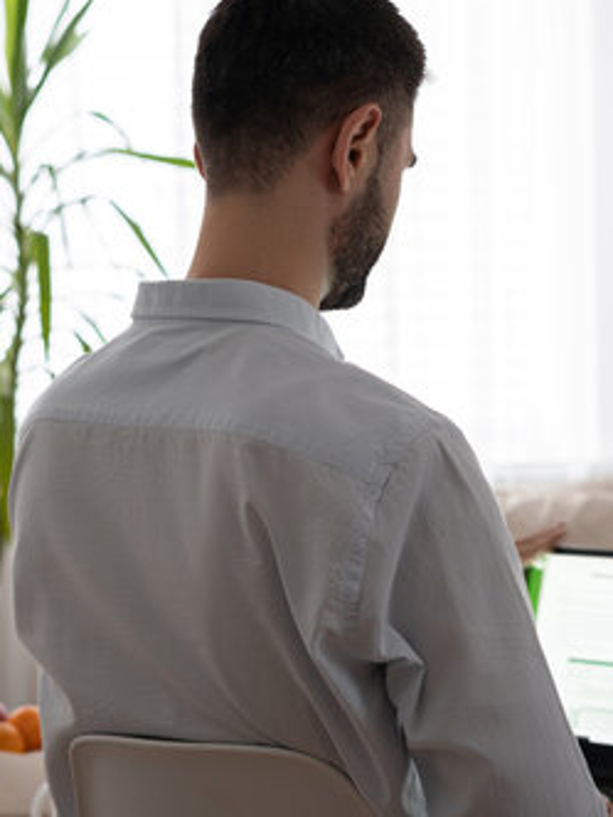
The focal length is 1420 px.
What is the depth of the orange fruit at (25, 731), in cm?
207.6
